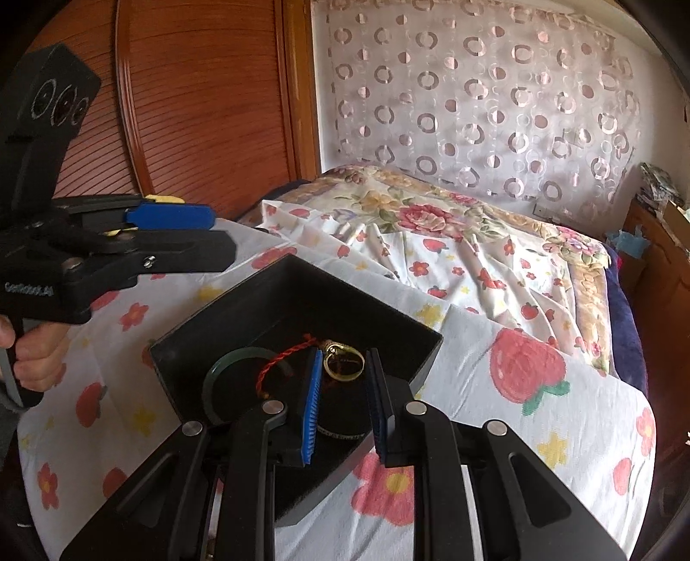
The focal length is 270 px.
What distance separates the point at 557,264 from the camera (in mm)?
687

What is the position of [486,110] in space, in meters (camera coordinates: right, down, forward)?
(0.904, -1.139, 1.212)

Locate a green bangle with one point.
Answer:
(212,378)

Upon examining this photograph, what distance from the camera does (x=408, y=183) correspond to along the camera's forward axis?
3.687 feet

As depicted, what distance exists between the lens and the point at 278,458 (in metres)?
0.06

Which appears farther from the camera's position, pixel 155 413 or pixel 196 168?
pixel 196 168

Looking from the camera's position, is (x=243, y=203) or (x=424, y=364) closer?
(x=424, y=364)

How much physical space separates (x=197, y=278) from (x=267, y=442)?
0.26 m

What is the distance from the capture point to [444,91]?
1.27 metres

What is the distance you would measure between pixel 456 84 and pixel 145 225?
1863 mm

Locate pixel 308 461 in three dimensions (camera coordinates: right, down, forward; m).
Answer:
(-0.010, 0.051, 0.068)

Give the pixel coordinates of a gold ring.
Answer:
(344,367)

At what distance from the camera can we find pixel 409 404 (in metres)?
0.08

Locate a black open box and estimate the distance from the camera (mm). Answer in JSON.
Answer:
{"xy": [298, 294], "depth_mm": 198}

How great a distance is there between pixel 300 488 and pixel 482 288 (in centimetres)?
62.8

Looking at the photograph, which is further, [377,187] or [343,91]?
[343,91]

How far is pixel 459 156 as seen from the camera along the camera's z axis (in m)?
1.52

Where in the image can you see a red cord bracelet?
[293,350]

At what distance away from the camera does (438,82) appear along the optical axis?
124.9 centimetres

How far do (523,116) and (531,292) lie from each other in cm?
134.2

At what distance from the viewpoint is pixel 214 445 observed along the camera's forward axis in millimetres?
64
